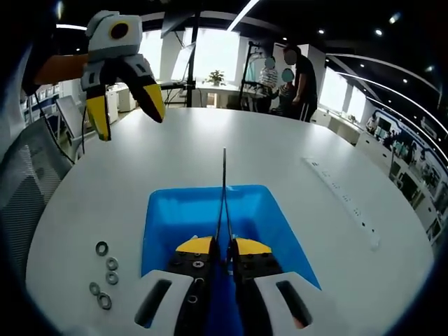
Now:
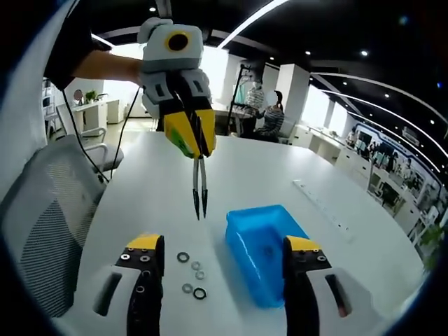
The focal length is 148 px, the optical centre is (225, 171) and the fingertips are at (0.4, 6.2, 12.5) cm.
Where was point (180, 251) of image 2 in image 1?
[101, 240]
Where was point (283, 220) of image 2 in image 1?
[265, 209]
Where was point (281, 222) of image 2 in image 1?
[261, 211]
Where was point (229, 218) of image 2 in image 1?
[152, 199]
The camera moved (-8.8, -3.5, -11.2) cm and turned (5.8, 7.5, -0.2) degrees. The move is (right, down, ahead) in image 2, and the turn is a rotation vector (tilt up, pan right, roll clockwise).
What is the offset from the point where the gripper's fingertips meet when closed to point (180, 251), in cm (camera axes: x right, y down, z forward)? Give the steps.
Match in image 1: (101, 240)
Lens distortion: too large to triangulate
Depth ≈ 20.2 cm
Right of the camera ≈ -7.0 cm
Down from the camera ≈ 12.6 cm
Offset = (right, down, depth) - fingertips = (-7.0, 12.6, 20.2) - (0.4, 6.2, 12.5) = (-7.4, 6.4, 7.7) cm
Would the fingertips close on that exact spot? no
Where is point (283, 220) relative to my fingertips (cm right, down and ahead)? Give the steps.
Match in image 1: (265, 209)
Lens distortion: too large to triangulate
Depth ≈ 26.2 cm
Right of the camera ≈ 11.5 cm
Down from the camera ≈ 9.7 cm
Offset = (right, down, depth) - fingertips = (11.5, 9.7, 26.2) - (0.4, 6.2, 12.5) = (11.1, 3.5, 13.7) cm
Would the fingertips close on that exact spot? no
